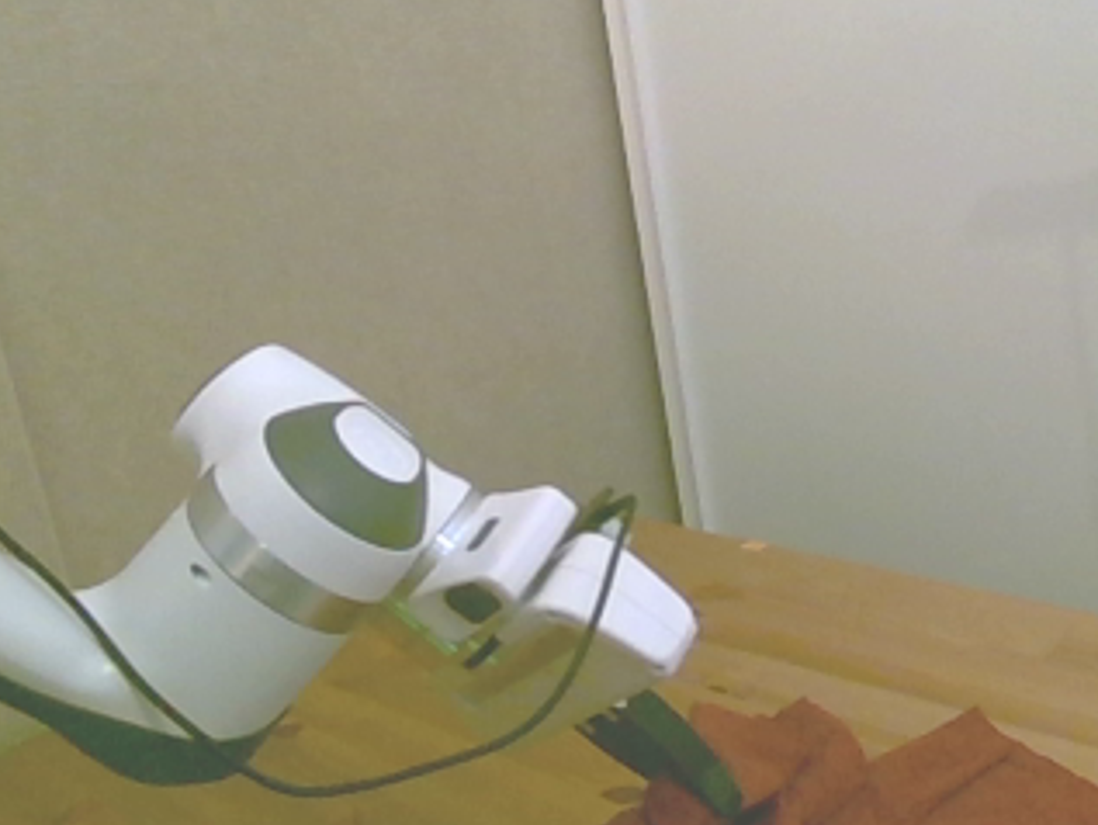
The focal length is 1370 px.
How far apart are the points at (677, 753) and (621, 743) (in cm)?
3.2
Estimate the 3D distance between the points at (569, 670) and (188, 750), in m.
0.18
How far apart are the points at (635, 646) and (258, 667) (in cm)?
16.6
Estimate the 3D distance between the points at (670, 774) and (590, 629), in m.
0.13
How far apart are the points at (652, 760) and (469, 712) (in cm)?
11.4
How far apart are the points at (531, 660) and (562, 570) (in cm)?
8.2
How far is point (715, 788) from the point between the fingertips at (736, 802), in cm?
2.2
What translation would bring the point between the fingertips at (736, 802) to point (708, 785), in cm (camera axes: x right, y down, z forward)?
-1.5, -1.5, -1.7
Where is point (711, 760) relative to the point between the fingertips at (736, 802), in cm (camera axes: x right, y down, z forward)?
-1.3, -2.6, -1.0
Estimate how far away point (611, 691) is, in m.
0.68
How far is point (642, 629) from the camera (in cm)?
64.0
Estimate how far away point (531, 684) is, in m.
0.71
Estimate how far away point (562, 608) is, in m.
0.64
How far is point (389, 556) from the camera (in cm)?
58.6
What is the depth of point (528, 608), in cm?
64.4
